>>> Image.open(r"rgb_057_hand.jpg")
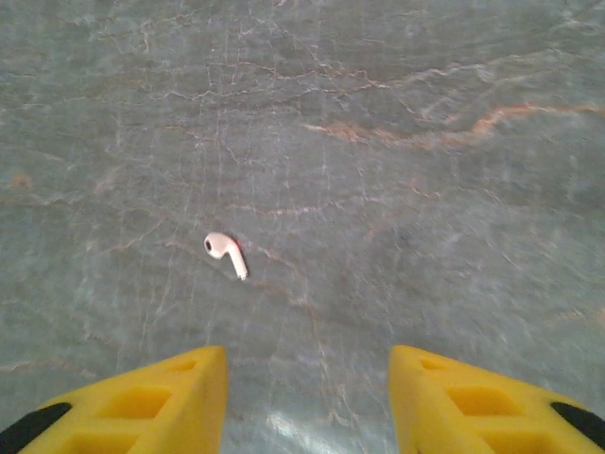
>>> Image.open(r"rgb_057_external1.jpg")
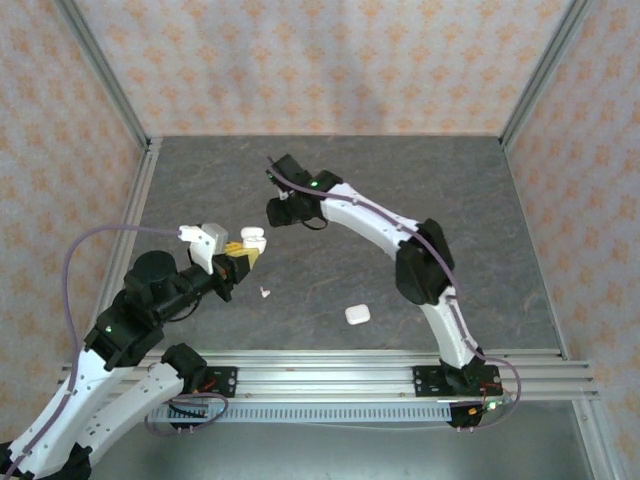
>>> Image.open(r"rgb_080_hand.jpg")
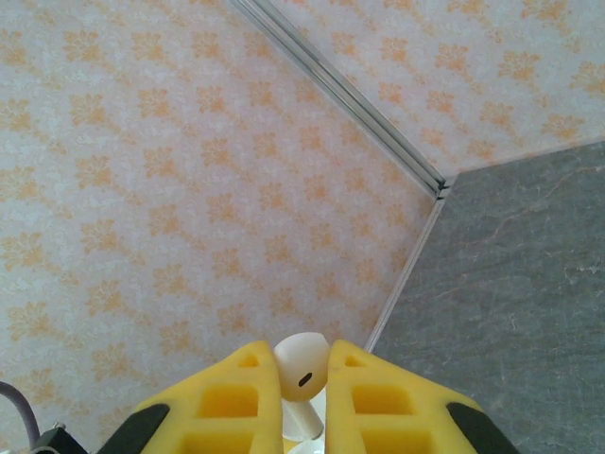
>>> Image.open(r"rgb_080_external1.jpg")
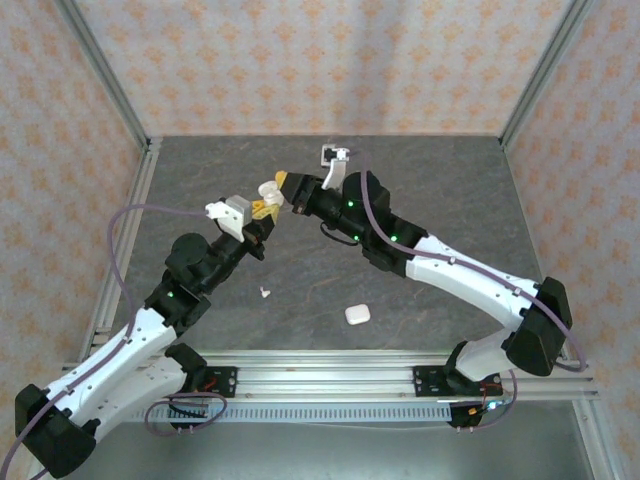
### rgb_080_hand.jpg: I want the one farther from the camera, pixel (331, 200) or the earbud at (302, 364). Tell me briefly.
pixel (331, 200)

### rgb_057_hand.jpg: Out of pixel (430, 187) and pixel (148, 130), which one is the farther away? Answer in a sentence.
Pixel (148, 130) is further away.

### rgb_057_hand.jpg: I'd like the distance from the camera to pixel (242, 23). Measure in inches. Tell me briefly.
About 9.2 inches.

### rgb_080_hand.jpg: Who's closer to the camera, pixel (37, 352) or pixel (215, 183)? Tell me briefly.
Pixel (37, 352), I think.

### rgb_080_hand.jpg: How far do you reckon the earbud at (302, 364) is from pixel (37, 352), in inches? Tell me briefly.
Best guess: 22.7 inches.

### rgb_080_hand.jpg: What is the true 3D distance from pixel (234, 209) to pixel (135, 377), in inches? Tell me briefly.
Roughly 12.0 inches in a straight line.

